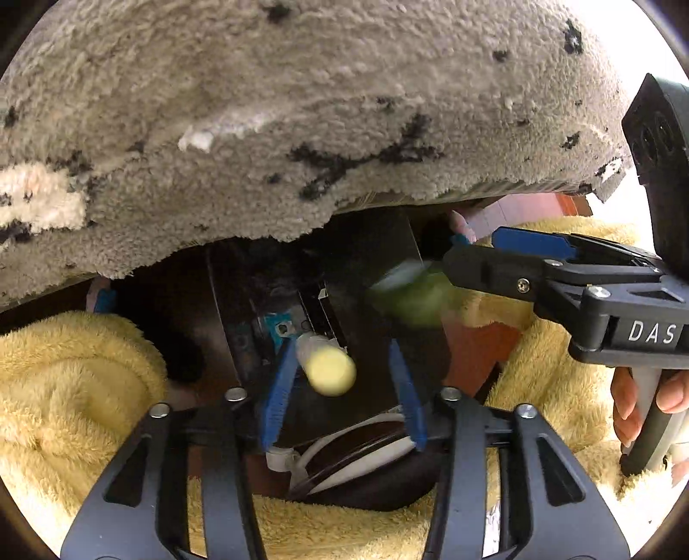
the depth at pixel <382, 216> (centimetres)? I'd say 26.0 cm.
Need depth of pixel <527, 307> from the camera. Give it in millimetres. I'd say 268 mm.
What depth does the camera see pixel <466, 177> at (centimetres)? Maybe 17.7 cm.
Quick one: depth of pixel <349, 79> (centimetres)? Somewhere near 7.9 cm.
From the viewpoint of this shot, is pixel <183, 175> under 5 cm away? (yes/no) no
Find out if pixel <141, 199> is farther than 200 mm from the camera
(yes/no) no
